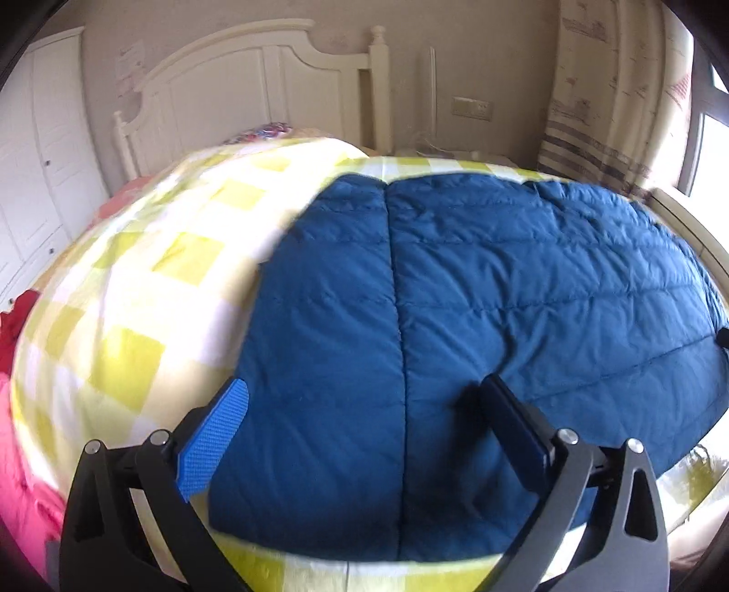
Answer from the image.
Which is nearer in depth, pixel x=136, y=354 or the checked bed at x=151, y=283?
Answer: pixel x=136, y=354
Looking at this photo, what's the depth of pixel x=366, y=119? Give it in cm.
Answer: 94.8
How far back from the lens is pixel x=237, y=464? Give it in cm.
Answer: 9.2
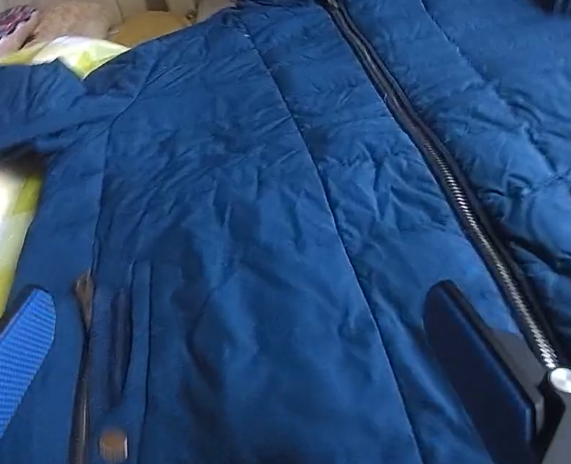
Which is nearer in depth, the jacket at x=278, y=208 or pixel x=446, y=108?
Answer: jacket at x=278, y=208
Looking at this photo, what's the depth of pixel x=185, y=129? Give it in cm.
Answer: 30.7
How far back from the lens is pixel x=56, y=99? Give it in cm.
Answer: 32.8
